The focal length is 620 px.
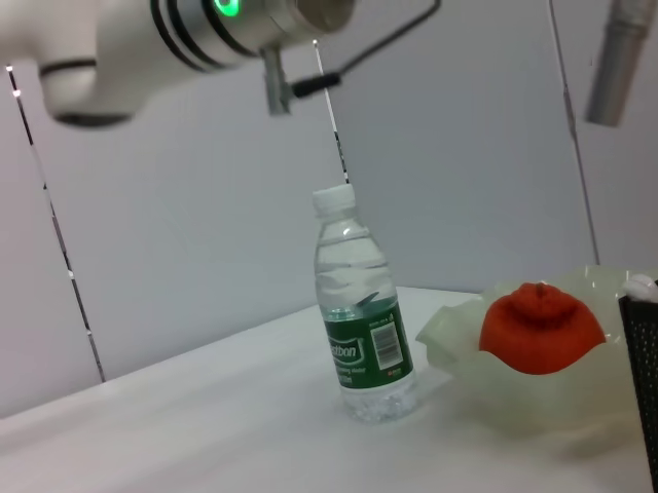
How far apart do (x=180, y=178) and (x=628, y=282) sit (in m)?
0.671

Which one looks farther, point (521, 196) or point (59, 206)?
point (59, 206)

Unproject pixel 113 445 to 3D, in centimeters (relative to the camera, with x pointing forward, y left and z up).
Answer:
(55.9, 19.8, -17.6)

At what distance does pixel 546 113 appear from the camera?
2.017ft

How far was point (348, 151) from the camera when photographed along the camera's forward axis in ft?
3.032

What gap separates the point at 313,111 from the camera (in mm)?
921

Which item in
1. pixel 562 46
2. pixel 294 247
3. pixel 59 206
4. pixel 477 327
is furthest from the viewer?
pixel 294 247

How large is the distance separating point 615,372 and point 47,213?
26.34 inches

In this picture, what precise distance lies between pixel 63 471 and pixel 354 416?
9.88 inches

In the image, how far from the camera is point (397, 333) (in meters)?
0.468

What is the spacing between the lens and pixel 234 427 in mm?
532

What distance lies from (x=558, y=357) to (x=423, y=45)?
17.30 inches

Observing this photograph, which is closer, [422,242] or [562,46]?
[562,46]

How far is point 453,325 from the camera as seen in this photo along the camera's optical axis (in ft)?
1.654

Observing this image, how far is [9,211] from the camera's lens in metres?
0.757

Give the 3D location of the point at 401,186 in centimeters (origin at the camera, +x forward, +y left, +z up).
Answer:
(84.1, -8.9, 8.3)

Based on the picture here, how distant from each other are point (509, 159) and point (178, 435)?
1.419 ft

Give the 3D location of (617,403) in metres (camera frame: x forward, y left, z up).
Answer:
(0.386, -0.173, -0.096)

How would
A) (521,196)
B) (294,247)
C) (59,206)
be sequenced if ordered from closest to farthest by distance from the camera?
(521,196) → (59,206) → (294,247)

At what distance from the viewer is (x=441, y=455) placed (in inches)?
15.83

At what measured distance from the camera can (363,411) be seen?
1.560 ft

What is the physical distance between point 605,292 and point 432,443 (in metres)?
0.208

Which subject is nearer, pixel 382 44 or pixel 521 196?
pixel 521 196
